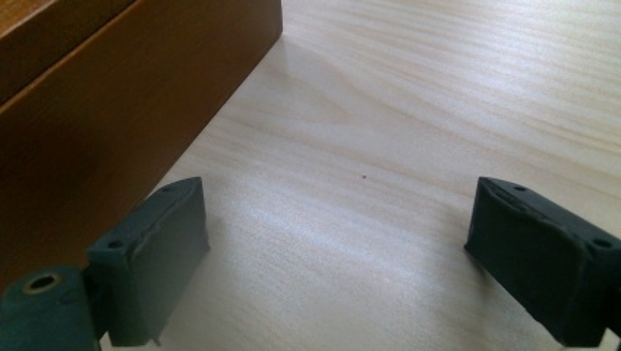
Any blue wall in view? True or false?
False
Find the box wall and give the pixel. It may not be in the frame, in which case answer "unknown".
(110, 110)
